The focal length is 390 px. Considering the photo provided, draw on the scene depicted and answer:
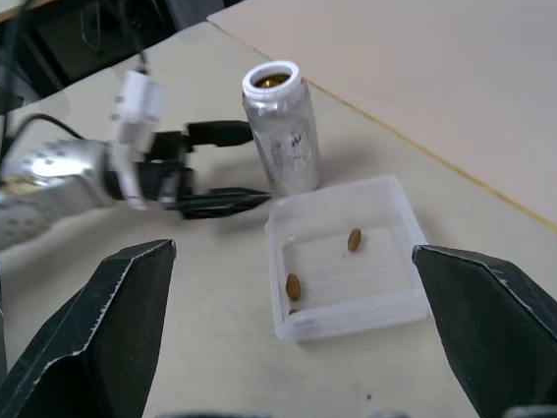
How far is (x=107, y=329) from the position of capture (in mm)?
61

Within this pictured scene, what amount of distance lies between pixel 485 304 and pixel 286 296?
228 mm

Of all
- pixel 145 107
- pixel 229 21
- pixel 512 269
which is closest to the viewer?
pixel 512 269

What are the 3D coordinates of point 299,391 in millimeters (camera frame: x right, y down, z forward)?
(13, 118, 248)

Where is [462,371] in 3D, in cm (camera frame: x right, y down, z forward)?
(3.9, 3.5, 8.3)

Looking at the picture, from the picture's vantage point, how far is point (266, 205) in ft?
1.209

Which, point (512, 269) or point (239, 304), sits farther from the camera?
point (239, 304)

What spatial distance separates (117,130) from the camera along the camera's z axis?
0.294 meters

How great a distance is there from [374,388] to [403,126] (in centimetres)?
26.6

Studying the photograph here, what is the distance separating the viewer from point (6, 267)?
0.388 m

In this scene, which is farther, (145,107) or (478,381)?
(145,107)

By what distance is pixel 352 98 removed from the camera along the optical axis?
459mm

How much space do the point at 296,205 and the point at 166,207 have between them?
10.9 cm

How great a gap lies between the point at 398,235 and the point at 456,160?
0.103 meters

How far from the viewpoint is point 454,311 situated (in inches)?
3.38

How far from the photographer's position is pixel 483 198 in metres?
0.316

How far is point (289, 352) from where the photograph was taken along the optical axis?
26.7 centimetres

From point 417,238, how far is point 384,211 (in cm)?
4.8

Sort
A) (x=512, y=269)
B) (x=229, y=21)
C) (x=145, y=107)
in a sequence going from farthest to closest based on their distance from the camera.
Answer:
(x=229, y=21)
(x=145, y=107)
(x=512, y=269)

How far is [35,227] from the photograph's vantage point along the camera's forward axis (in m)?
0.329

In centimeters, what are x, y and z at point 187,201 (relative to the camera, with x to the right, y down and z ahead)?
(-7.5, -0.6, 31.8)

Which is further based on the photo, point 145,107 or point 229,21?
point 229,21

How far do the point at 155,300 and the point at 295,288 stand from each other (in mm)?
211
